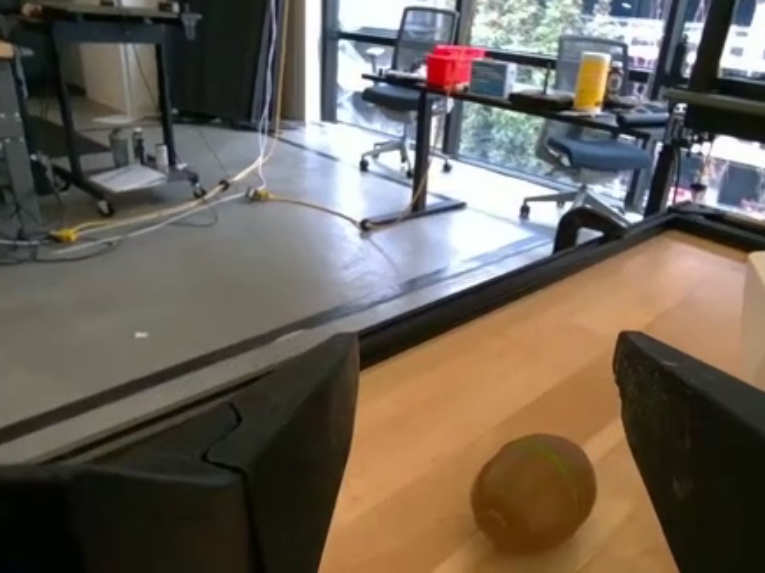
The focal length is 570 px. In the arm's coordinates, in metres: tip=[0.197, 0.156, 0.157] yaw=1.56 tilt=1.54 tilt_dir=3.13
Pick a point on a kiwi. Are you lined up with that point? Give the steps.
Kiwi: at (537, 488)
Where the gripper would land if it went straight down: below the picture
Error right in the picture ≈ 0.052 m
Error up in the picture ≈ 0.112 m
Picture right, in the arm's axes = (cos(yaw), sin(yaw)) = (cos(1.56), sin(1.56)) = (0.011, 1.000)
Picture up, in the arm's axes = (-sin(yaw), cos(yaw)) = (-1.000, 0.011)
Move = error right × picture right + error up × picture up = 0.052 × (0.011, 1.000) + 0.112 × (-1.000, 0.011) = (-0.111, 0.053) m
New position = tip + move = (0.197, 0.156) + (-0.111, 0.053) = (0.086, 0.209) m
Length of the move = √((-0.111)² + 0.053²) = 0.123 m
Lined up (within 0.02 m)? 0.123 ≥ 0.02, so no
